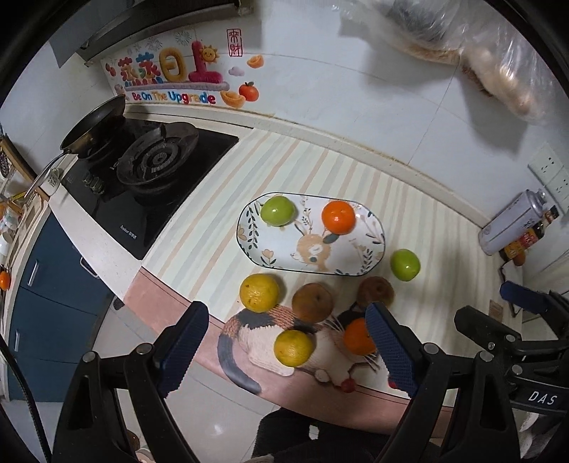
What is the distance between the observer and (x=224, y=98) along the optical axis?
512 mm

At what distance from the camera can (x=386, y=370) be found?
0.31 metres

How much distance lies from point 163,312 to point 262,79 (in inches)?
21.88

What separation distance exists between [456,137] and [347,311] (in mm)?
428

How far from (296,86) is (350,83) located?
0.419ft

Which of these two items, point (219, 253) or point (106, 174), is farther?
point (106, 174)

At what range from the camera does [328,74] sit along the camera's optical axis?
0.35 meters

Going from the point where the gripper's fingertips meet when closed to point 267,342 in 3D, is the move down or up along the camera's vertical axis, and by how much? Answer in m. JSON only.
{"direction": "down", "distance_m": 0.129}

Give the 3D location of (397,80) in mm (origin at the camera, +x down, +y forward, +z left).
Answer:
(-312, 294, -214)

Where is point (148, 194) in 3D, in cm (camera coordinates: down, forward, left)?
(-11.7, 45.2, 34.0)

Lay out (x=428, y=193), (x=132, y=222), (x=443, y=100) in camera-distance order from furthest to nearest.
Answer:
1. (x=428, y=193)
2. (x=132, y=222)
3. (x=443, y=100)

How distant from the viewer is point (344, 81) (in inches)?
13.87

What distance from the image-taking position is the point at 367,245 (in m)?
0.40

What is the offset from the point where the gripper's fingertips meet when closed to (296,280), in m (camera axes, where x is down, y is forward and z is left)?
(0.033, 0.248, -0.018)

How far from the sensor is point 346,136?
47.8cm

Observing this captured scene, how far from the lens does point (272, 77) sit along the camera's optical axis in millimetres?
407

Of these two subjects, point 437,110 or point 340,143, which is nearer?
point 437,110

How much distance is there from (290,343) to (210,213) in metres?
0.30

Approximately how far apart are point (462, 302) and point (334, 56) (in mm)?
584

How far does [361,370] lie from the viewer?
309mm

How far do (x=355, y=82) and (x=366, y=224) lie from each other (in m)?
0.30

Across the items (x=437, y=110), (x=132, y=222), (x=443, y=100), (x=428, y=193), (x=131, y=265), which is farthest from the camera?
(x=428, y=193)

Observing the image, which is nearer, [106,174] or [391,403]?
[391,403]

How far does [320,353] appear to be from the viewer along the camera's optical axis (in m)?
0.32

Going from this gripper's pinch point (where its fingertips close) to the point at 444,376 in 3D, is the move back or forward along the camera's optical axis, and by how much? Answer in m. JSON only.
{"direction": "back", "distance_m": 0.086}

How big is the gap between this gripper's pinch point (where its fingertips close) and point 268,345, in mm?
241

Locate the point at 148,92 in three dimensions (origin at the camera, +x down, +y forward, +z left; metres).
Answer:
(-0.574, 0.563, 0.529)
